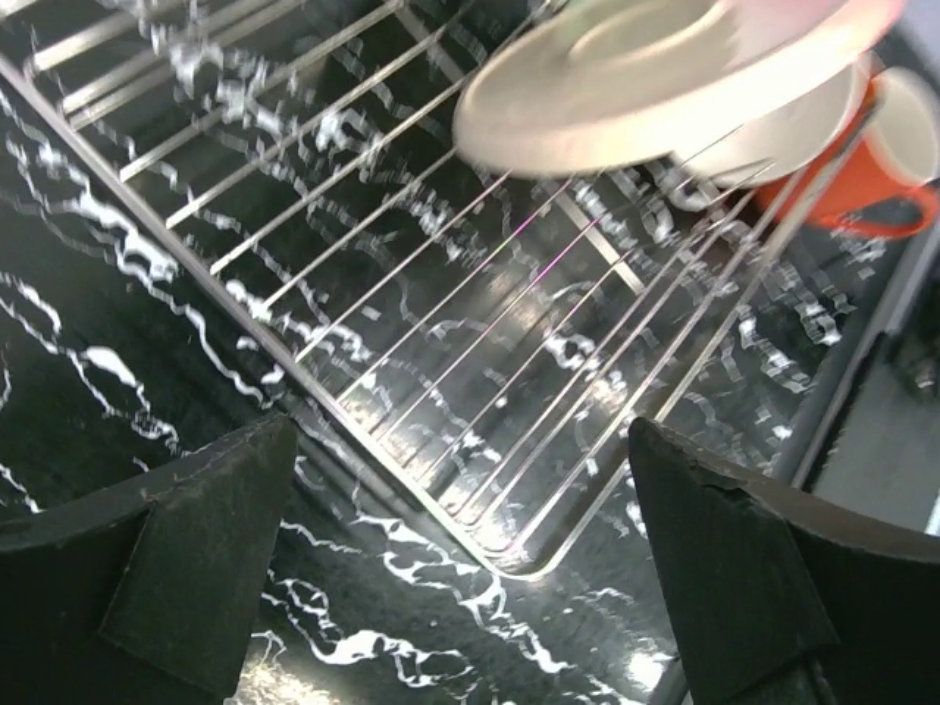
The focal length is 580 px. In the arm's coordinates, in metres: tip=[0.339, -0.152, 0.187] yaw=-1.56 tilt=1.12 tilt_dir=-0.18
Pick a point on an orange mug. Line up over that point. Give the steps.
Orange mug: pixel (896, 160)
Going straight down, the gripper lands at: (350, 458)
Error right in the image ≈ 0.350 m
Error up in the image ≈ 0.208 m
Image right, in the arm's axes = (cos(yaw), sin(yaw)) = (cos(-1.56), sin(-1.56)) = (0.011, -1.000)
Image up, in the arm's axes = (-sin(yaw), cos(yaw)) = (1.000, 0.011)
Move = error right × image right + error up × image up = 0.350 × (0.011, -1.000) + 0.208 × (1.000, 0.011) = (0.212, -0.348) m
Goal = tip + move = (0.339, -0.152) + (0.212, -0.348) = (0.551, -0.500) m
Distance to move = √(0.212² + (-0.348)²) = 0.407 m
Lined up before the move (within 0.02 m)? 0.407 ≥ 0.02, so no
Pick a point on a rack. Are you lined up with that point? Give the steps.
Rack: pixel (517, 503)
Going straight down, the gripper lands at: (350, 458)
Error right in the image ≈ 0.103 m
Error up in the image ≈ -0.024 m
Image right, in the arm's axes = (cos(yaw), sin(yaw)) = (cos(-1.56), sin(-1.56)) = (0.011, -1.000)
Image up, in the arm's axes = (-sin(yaw), cos(yaw)) = (1.000, 0.011)
Move = error right × image right + error up × image up = 0.103 × (0.011, -1.000) + (-0.024) × (1.000, 0.011) = (-0.023, -0.103) m
Goal = tip + move = (0.339, -0.152) + (-0.023, -0.103) = (0.316, -0.255) m
Distance to move = √((-0.023)² + (-0.103)²) = 0.106 m
Lined up (within 0.02 m)? 0.106 ≥ 0.02, so no
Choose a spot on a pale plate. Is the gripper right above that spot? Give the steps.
Pale plate: pixel (602, 87)
Going straight down, the gripper lands at: (350, 458)
Error right in the image ≈ 0.077 m
Error up in the image ≈ 0.154 m
Image right, in the arm's axes = (cos(yaw), sin(yaw)) = (cos(-1.56), sin(-1.56)) = (0.011, -1.000)
Image up, in the arm's axes = (-sin(yaw), cos(yaw)) = (1.000, 0.011)
Move = error right × image right + error up × image up = 0.077 × (0.011, -1.000) + 0.154 × (1.000, 0.011) = (0.155, -0.075) m
Goal = tip + move = (0.339, -0.152) + (0.155, -0.075) = (0.494, -0.227) m
Distance to move = √(0.155² + (-0.075)²) = 0.172 m
Lined up (within 0.02 m)? 0.172 ≥ 0.02, so no
